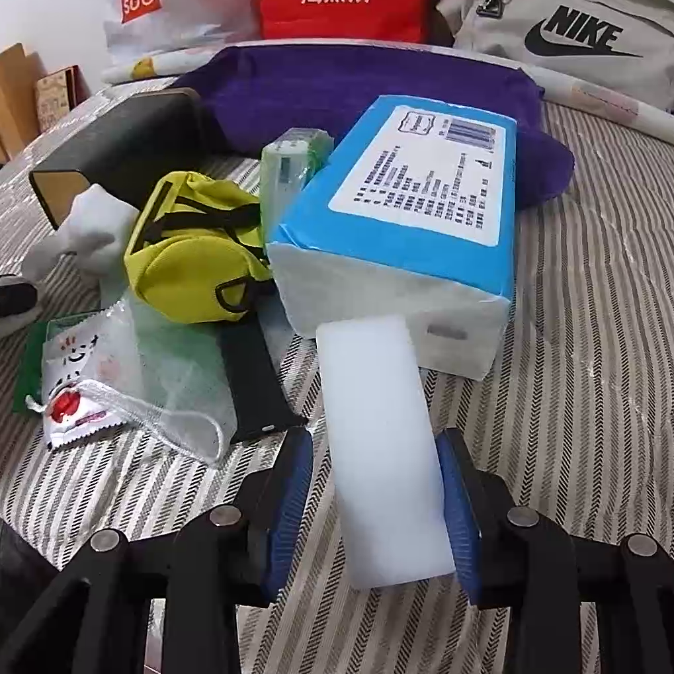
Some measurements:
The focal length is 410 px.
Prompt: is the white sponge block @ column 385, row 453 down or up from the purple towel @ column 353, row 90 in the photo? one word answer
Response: down

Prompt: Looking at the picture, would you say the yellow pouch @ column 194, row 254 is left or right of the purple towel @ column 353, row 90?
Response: left

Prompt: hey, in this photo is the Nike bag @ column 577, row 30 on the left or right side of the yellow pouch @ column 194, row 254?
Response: right

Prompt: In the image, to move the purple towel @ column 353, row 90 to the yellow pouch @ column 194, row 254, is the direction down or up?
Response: down

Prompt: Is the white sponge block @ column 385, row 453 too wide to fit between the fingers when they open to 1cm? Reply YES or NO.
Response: YES

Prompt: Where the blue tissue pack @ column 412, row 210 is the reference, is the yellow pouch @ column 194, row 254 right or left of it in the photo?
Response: left

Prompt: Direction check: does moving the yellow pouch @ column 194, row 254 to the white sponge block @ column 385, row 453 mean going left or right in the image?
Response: right

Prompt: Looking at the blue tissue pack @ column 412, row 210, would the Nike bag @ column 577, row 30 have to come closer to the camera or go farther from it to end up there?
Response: closer

